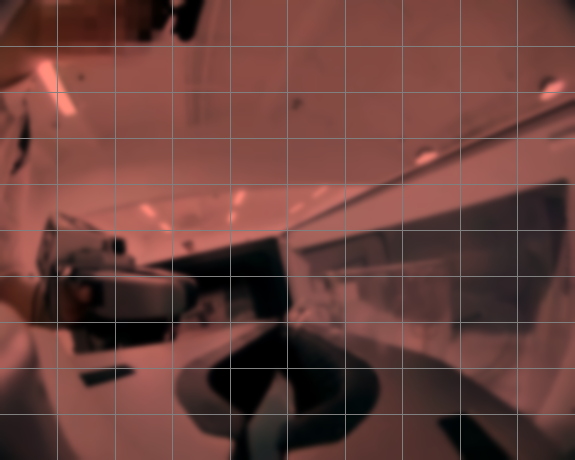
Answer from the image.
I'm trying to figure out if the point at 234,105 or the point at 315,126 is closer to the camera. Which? the point at 234,105
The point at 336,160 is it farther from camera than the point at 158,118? yes
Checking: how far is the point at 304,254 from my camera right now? roughly 0.8 feet
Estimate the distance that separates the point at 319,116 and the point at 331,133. roughly 1.7 feet
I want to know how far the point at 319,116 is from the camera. roughly 9.1 feet
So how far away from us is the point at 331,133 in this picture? roughly 10.4 feet
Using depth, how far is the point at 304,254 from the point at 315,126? roughly 11.4 feet
